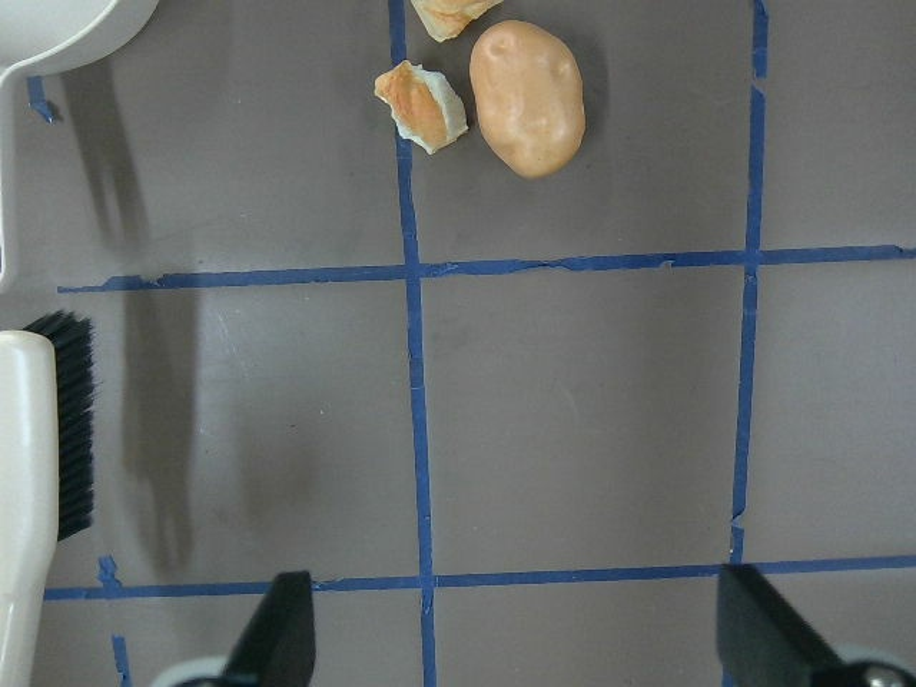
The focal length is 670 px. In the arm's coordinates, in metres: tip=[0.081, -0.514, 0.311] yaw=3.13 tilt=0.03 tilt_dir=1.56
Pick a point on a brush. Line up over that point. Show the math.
Brush: pixel (46, 358)
Going straight down, the gripper lands at: (478, 361)
Gap right in the picture ~ -0.262 m
Gap up in the picture ~ 0.021 m
Picture right, in the arm's axes = (cos(yaw), sin(yaw)) = (cos(3.13), sin(3.13)) = (-1.000, 0.012)
Picture up, in the arm's axes = (-sin(yaw), cos(yaw)) = (-0.012, -1.000)
Move = gap right * picture right + gap up * picture up = -0.262 * (-1.000, 0.012) + 0.021 * (-0.012, -1.000) = (0.262, -0.024) m
New position = tip + move = (0.081, -0.514) + (0.262, -0.024) = (0.343, -0.538) m
Length of the move = sqrt(0.262**2 + (-0.024)**2) = 0.263 m
Already lined up (within 0.02 m)? 0.263 >= 0.02, so no
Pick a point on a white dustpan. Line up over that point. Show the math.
White dustpan: pixel (103, 22)
Going straight down, the gripper lands at: (478, 361)
Gap right in the picture ~ -0.215 m
Gap up in the picture ~ 0.216 m
Picture right, in the arm's axes = (cos(yaw), sin(yaw)) = (cos(3.13), sin(3.13)) = (-1.000, 0.012)
Picture up, in the arm's axes = (-sin(yaw), cos(yaw)) = (-0.012, -1.000)
Move = gap right * picture right + gap up * picture up = -0.215 * (-1.000, 0.012) + 0.216 * (-0.012, -1.000) = (0.212, -0.219) m
New position = tip + move = (0.081, -0.514) + (0.212, -0.219) = (0.293, -0.733) m
Length of the move = sqrt(0.212**2 + (-0.219)**2) = 0.305 m
Already lined up (within 0.02 m)? 0.305 >= 0.02, so no
